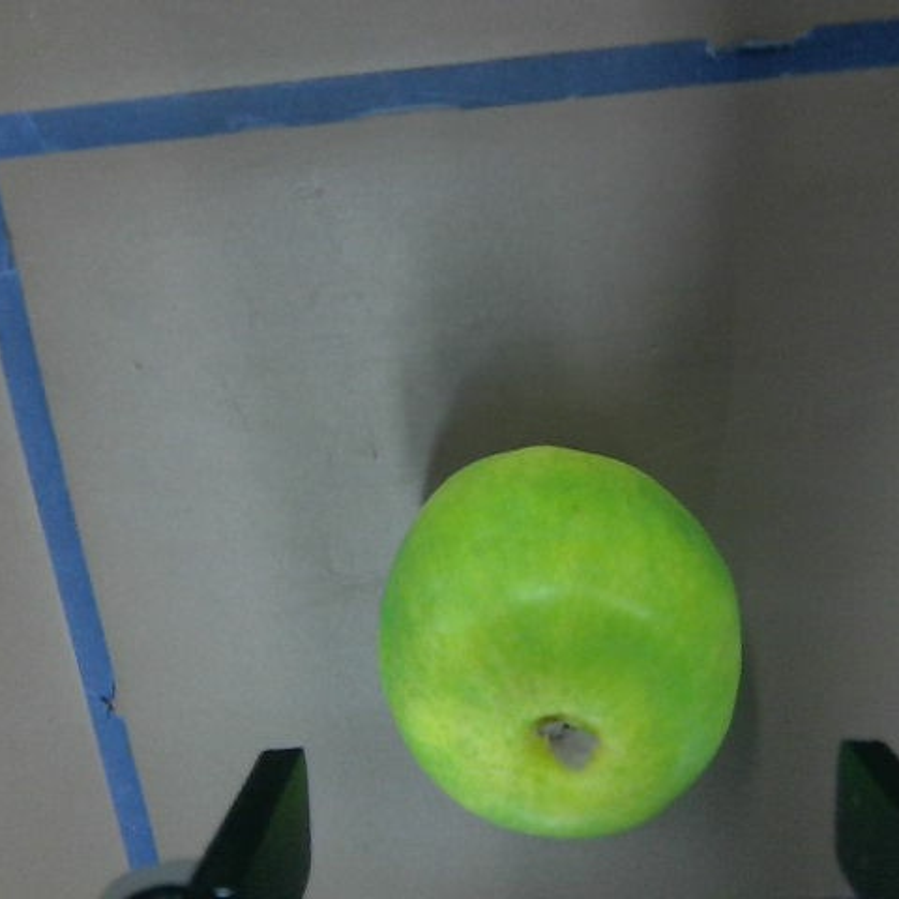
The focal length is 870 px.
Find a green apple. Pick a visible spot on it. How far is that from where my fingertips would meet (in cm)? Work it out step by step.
Where the fingertips would meet: pixel (566, 764), depth ≈ 16.0 cm
Green apple: pixel (559, 650), depth ≈ 16.1 cm
Ahead = object depth - fingertip depth = 16.1 - 16.0 = 0.1 cm
Right of the fingertips ≈ -0.1 cm
Down from the fingertips ≈ -2.1 cm
Distance = √(ahead² + right² + down²) = √(0.1² + (-0.1)² + (-2.1)²) = 2.1 cm
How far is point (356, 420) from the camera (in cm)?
22.1
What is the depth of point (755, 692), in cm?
23.7
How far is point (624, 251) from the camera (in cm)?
20.5
